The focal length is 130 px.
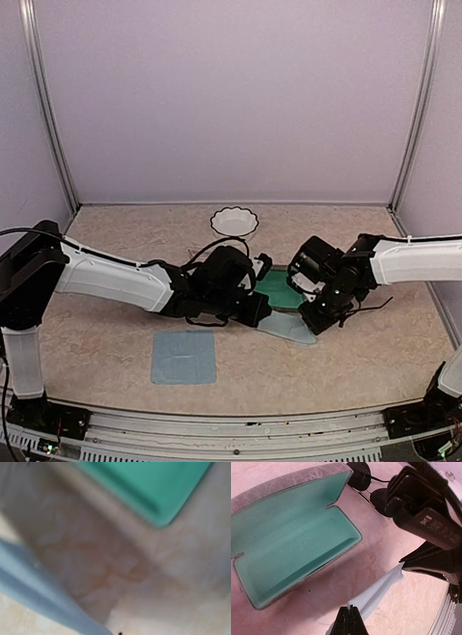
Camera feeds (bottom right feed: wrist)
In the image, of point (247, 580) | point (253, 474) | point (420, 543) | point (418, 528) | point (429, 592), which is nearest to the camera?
point (418, 528)

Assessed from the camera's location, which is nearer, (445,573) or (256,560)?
(445,573)

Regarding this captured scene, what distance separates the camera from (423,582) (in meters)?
0.225

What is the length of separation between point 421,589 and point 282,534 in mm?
262

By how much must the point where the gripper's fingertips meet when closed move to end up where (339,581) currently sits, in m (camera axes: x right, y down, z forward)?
(-0.011, -0.008, 0.069)

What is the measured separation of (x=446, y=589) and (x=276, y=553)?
38.7 cm

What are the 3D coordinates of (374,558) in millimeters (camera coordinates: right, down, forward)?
(43, 15, 195)

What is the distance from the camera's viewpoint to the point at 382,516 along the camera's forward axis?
23.2 cm

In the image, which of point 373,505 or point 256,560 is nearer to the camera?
point 256,560

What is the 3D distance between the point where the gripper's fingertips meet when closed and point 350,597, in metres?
0.069

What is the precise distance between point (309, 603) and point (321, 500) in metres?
0.124

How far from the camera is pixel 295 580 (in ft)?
0.429

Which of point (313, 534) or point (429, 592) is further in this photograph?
point (429, 592)

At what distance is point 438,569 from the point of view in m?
0.090

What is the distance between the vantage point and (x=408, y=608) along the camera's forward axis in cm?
19.2

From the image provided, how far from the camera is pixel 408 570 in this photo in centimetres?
14.3

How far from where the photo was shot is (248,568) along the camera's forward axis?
0.117m

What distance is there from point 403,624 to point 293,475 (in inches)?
10.12

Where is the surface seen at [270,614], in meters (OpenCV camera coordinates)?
(-0.090, 0.077, 0.117)

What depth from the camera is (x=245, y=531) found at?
0.286ft

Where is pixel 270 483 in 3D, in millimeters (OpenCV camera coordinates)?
(-61, -52, 79)

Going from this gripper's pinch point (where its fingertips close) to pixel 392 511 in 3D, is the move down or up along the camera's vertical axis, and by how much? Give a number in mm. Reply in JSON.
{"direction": "up", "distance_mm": 69}

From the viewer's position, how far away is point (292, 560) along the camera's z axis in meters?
0.143

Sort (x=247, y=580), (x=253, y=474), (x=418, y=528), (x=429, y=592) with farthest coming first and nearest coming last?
(x=429, y=592)
(x=253, y=474)
(x=247, y=580)
(x=418, y=528)

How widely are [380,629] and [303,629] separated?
0.113 m

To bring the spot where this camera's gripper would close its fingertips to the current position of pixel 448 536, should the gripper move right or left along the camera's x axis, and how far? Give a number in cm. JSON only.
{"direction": "right", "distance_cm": 5.0}
